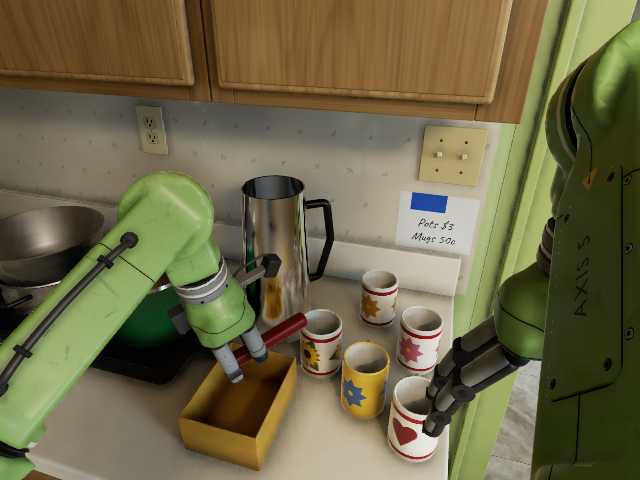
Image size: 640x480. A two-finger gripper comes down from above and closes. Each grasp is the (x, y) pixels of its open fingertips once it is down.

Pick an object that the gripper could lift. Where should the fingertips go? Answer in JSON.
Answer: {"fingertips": [[356, 289], [401, 294]]}

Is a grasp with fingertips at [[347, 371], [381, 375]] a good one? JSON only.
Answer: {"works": false, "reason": "too_narrow"}

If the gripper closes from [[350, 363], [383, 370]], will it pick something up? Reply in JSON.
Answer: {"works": false, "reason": "too_narrow"}

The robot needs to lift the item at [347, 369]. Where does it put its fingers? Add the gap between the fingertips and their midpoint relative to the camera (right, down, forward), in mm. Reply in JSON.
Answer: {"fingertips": [[336, 368], [393, 375]], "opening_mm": 90, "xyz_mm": [71, 208, 667]}

